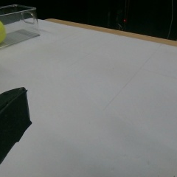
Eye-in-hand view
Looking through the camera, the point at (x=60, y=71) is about 30.0 centimetres away.
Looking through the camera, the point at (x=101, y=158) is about 15.9 centimetres away.
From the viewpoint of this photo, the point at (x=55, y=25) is 54.8 centimetres away.
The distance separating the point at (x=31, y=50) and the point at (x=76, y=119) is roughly 24.9 centimetres.
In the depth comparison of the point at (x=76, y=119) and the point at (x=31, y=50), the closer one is the point at (x=76, y=119).
